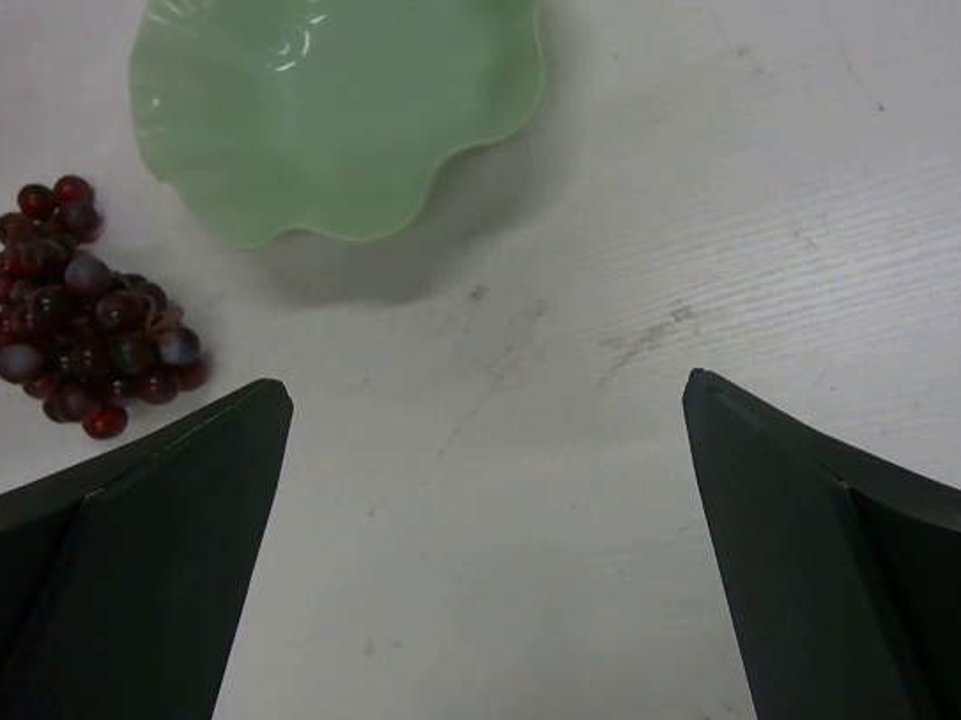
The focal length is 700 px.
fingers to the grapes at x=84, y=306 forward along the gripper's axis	138mm.
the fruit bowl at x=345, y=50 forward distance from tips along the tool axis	281mm.
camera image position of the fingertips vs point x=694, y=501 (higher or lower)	Higher.
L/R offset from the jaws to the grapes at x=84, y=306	203mm to the left.
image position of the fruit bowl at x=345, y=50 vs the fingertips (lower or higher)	Higher.
